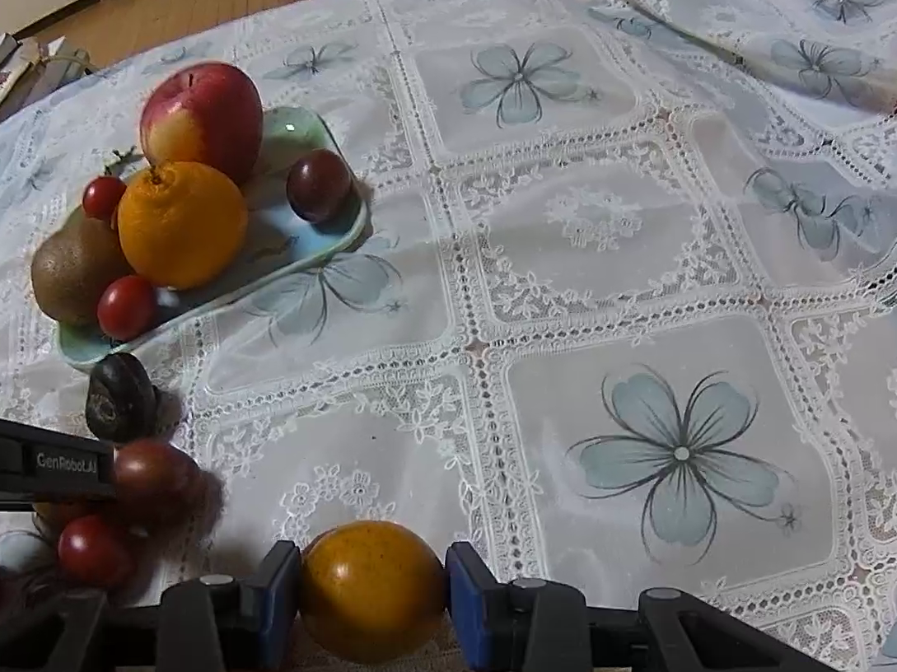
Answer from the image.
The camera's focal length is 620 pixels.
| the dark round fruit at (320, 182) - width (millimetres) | 37 |
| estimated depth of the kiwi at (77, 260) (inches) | 12 |
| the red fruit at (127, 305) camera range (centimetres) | 30 |
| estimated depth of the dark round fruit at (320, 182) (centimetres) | 31 |
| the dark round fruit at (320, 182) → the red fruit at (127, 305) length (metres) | 0.12 |
